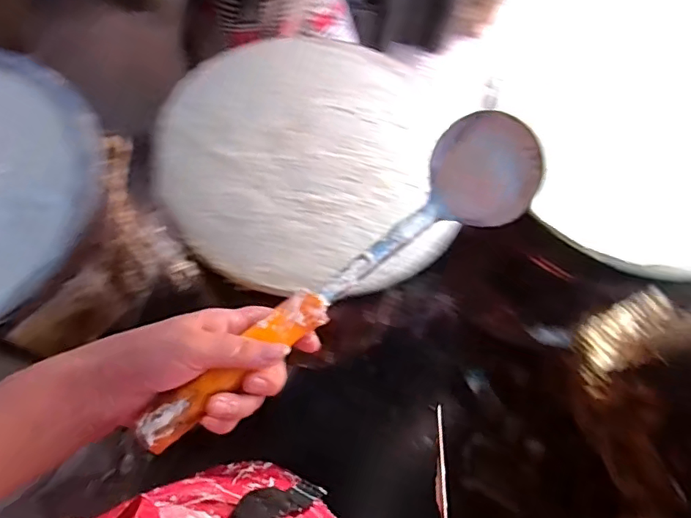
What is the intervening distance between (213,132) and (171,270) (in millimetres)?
862

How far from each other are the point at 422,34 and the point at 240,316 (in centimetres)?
171.2

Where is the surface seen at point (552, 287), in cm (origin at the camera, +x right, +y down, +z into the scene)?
(33.3, 4.6, 84.2)

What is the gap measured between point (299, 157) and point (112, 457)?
103.6 centimetres

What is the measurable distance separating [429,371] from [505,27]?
1.346m

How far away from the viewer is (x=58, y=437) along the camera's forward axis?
318 mm

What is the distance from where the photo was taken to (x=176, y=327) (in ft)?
1.095

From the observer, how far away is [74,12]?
2.073 meters

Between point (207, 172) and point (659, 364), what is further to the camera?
point (659, 364)

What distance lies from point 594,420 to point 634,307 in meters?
0.249

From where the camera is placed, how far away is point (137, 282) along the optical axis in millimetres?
1100

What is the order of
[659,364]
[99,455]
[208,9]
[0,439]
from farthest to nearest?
[99,455]
[208,9]
[659,364]
[0,439]

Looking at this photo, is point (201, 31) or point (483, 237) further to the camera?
point (201, 31)

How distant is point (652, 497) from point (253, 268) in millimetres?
724

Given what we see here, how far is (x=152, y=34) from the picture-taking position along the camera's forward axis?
5.252 feet

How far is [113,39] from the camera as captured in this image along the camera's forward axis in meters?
1.615

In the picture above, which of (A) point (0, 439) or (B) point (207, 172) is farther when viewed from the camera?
(B) point (207, 172)

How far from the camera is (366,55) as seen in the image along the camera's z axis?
737 mm

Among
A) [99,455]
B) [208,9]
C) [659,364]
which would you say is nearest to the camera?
[659,364]

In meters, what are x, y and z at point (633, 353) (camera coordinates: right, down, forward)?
(0.518, 0.170, 0.943)

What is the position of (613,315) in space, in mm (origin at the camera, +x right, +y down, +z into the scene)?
(528, 111, 1032)

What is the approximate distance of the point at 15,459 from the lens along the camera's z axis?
309 mm

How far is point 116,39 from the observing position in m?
1.615
